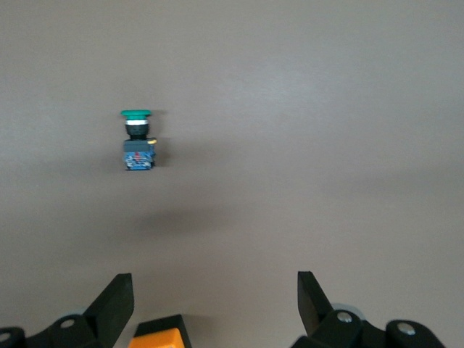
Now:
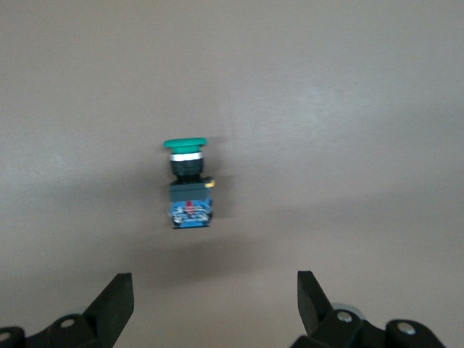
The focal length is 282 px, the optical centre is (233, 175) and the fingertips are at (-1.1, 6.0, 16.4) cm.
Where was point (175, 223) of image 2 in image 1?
[128, 167]
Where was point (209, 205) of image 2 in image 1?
[151, 156]
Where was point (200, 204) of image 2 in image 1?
[144, 154]
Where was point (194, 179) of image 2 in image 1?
[141, 138]
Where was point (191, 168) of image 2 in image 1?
[138, 130]
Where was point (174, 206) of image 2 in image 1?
[126, 155]
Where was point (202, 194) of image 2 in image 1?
[146, 148]
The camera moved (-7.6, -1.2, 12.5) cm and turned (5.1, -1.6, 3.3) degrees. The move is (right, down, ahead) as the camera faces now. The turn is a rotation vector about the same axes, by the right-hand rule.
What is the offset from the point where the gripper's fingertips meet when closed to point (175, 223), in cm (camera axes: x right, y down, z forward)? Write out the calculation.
Match in image 1: (128, 167)
Lens distortion: small
Corrected for the turn = (128, 167) rotated by (-5.1, 1.6, -3.3) degrees = (137, 198)
Parallax in x = 137 - 175 = -38 px
Pixels from centre = 137 - 233 = -96 px
Depth = (focal length × move right - pixels from centre × move ahead) / parallax = (282 × (-7.6) - (-96) × 12.5) / (-38) = (-2143.2 - (-1200)) / (-38) = -943.2 / (-38) = 24.8 cm
Right of the camera = (x - centre x) × depth / focal length = (175 - 233) × 24.8 / 282 = -5.1 cm
Down from the camera = (y - centre y) × depth / focal length = (223 - 175) × 24.8 / 282 = 4.2 cm
Offset = (right, down, depth) - fingertips = (-5.1, 4.2, 24.8) - (-1.1, 6.0, 16.4) = (-4.0, -1.8, 8.4) cm
Would closing now pinch that exact spot? no
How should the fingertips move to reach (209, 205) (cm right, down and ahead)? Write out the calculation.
Match in image 1: (151, 156)
Lens distortion: small
Corrected for the turn = (151, 156) rotated by (-5.1, 1.6, -3.3) degrees = (159, 186)
Parallax in x = 159 - 209 = -50 px
Pixels from centre = 159 - 233 = -74 px
Depth = (focal length × move right - pixels from centre × move ahead) / parallax = (282 × (-7.6) - (-74) × 12.5) / (-50) = (-2143.2 - (-925)) / (-50) = -1218.2 / (-50) = 24.4 cm
Right of the camera = (x - centre x) × depth / focal length = (209 - 233) × 24.4 / 282 = -2.1 cm
Down from the camera = (y - centre y) × depth / focal length = (205 - 175) × 24.4 / 282 = 2.6 cm
Offset = (right, down, depth) - fingertips = (-2.1, 2.6, 24.4) - (-1.1, 6.0, 16.4) = (-1.0, -3.4, 8.0) cm
Would closing now pinch that exact spot? no
